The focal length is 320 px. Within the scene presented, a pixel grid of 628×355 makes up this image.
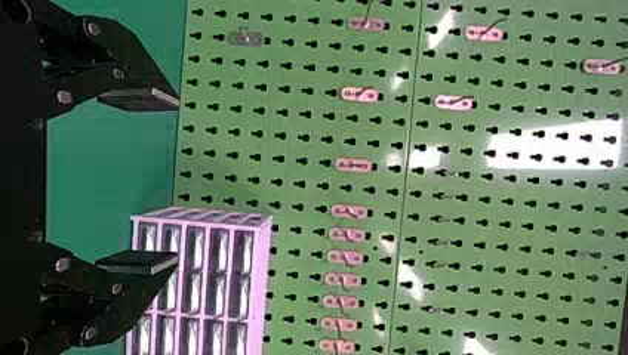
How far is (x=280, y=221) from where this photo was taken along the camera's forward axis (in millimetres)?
690

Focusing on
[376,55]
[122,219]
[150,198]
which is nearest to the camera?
[122,219]

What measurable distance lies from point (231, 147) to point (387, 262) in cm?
42.6

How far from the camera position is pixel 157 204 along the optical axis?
630mm

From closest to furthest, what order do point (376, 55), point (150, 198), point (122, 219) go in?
1. point (122, 219)
2. point (150, 198)
3. point (376, 55)

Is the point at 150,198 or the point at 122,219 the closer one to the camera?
the point at 122,219

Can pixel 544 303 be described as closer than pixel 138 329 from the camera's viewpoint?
No

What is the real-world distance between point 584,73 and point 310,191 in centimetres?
62.7

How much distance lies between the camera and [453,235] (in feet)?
2.25

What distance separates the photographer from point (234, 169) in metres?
0.69

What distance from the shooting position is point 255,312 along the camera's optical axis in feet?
1.89

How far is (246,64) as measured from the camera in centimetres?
67.8

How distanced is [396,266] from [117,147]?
57.5 centimetres

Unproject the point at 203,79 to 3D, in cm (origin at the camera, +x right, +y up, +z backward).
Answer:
(-23.4, 21.5, -68.1)

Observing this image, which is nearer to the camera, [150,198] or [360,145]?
[150,198]

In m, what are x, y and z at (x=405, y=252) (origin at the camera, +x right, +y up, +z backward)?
(0.198, -0.157, -0.688)

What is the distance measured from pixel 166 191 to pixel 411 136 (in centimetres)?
52.5

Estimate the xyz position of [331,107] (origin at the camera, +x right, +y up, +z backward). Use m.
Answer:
(0.038, 0.154, -0.678)

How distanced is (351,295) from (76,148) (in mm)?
565

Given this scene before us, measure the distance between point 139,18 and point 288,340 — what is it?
0.71 m

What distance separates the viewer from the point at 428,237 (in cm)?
68.5

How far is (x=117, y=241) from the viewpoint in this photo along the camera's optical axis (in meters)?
0.52

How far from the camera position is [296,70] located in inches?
26.64
